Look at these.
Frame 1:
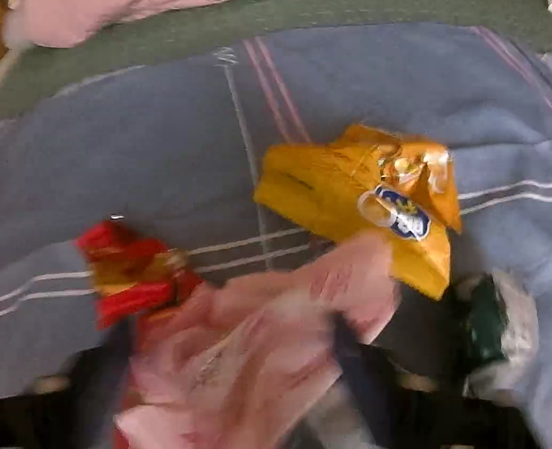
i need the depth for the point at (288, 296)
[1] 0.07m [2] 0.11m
2
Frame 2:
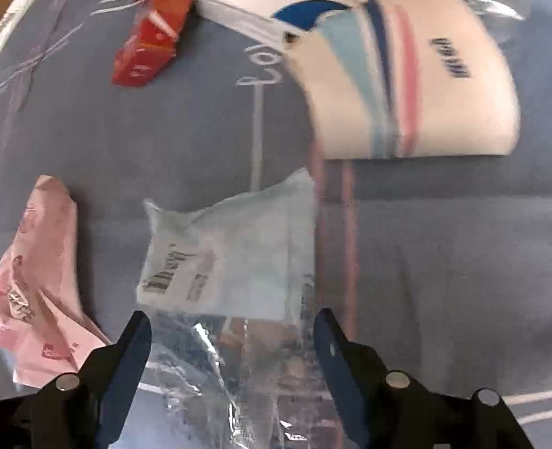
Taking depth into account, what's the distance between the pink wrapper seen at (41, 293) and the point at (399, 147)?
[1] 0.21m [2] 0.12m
1
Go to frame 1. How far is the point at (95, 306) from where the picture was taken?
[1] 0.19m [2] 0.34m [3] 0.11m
1
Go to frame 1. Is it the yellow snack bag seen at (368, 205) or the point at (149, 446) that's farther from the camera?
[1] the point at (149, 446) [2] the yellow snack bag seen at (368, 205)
2
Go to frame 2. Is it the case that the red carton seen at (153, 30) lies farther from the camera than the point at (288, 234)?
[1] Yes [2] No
1
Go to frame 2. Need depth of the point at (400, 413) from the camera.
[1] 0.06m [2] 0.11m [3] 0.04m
1
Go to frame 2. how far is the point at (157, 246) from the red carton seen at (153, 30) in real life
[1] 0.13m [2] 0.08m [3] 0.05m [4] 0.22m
1
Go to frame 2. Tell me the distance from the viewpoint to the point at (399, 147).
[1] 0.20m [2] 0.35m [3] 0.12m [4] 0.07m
3
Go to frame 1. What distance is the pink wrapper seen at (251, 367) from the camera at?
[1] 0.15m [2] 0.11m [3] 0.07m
2
